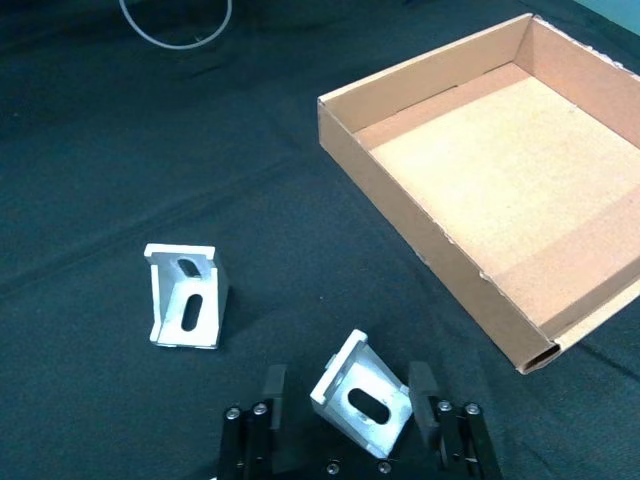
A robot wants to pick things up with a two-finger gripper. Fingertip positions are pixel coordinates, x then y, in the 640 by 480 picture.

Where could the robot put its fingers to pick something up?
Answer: [[137, 303], [242, 307]]

